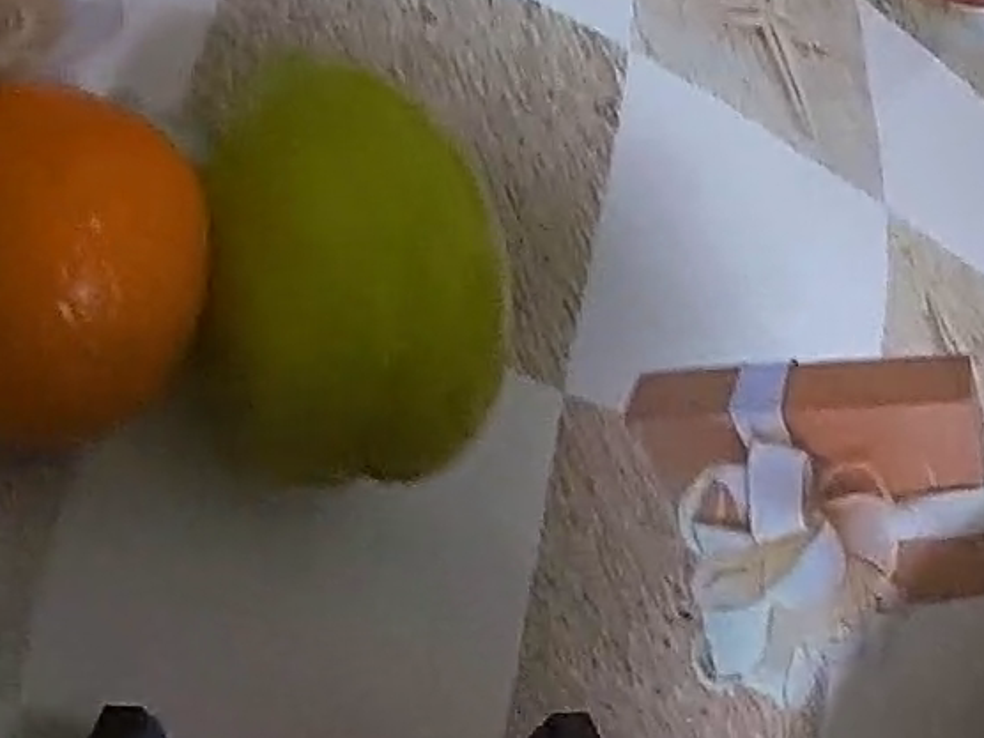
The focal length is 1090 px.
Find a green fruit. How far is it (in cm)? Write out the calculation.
Position in the image: (351, 335)
Opposite edges: (353, 66), (353, 476)
Apparent span = 476 - 66 = 410 px
Real span: about 4.7 cm
Distance = focal length * real span / apparent span = 1090 * 4.7 / 410 = 12.5 cm
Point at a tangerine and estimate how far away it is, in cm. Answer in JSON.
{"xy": [36, 248], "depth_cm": 10.0}
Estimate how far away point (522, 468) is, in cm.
15.5
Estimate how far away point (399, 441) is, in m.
0.121
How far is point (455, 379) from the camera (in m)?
0.120
